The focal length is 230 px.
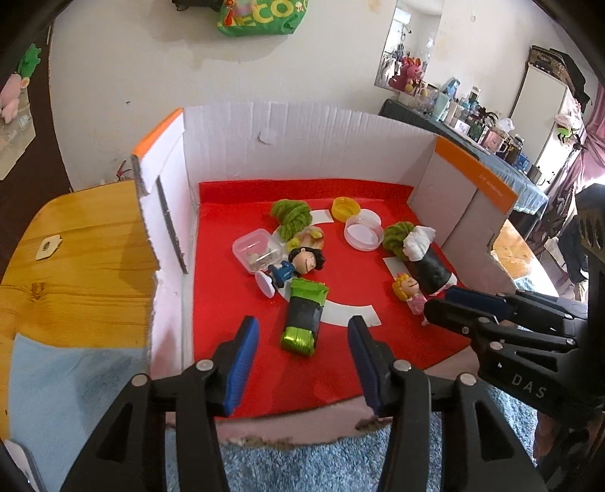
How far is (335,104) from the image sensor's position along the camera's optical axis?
0.964 meters

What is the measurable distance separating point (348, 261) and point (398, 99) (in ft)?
4.088

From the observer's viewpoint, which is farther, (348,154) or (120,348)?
(348,154)

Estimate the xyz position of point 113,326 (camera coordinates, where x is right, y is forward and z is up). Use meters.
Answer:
(-0.149, 0.131, -0.049)

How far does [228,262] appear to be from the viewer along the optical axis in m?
0.181

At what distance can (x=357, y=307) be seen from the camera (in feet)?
0.562

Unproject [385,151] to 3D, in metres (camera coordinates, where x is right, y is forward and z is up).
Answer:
(0.088, 0.219, 0.120)

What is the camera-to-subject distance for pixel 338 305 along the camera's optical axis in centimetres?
17.0

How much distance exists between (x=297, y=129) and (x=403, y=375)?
0.671 feet

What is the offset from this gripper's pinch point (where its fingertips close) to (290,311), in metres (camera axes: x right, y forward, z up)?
(-0.008, 0.018, 0.003)

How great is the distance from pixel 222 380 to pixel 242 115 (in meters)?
0.193

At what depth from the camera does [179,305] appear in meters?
0.143

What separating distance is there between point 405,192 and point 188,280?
0.859ft

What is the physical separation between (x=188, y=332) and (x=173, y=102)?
111.5cm

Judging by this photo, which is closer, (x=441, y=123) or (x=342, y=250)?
(x=342, y=250)

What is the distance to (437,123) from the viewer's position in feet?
2.542

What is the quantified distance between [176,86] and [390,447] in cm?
121.0

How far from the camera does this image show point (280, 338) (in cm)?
14.7

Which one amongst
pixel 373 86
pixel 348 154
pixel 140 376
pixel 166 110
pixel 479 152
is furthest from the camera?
pixel 373 86

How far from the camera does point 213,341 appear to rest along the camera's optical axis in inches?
5.38

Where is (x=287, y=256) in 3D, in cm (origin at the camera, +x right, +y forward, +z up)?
(-1.2, 18.2, 0.5)

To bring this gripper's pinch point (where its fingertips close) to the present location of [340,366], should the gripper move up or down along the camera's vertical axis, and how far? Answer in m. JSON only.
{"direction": "down", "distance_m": 0.032}

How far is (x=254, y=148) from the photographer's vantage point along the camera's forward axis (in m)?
0.191

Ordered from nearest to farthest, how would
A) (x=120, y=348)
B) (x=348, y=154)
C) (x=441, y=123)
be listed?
1. (x=120, y=348)
2. (x=348, y=154)
3. (x=441, y=123)

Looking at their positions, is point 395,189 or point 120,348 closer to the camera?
point 120,348

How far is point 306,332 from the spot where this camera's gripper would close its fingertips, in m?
0.010

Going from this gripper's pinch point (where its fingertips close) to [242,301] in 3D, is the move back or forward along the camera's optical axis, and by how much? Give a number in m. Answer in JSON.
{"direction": "forward", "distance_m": 0.030}
